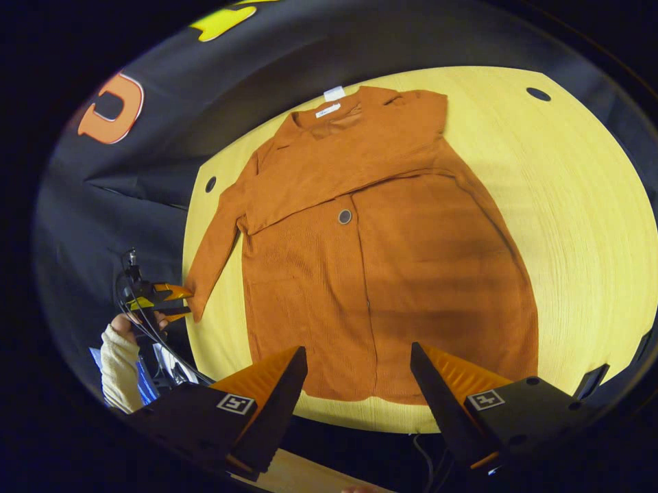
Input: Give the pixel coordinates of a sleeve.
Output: column 213, row 246
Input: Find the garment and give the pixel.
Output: column 370, row 260
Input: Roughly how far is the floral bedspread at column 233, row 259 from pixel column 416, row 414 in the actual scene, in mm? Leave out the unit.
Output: floral bedspread not visible
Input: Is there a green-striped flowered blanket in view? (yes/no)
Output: no
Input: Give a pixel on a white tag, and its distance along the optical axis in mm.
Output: column 332, row 94, 405 mm
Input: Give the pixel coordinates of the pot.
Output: pot not visible
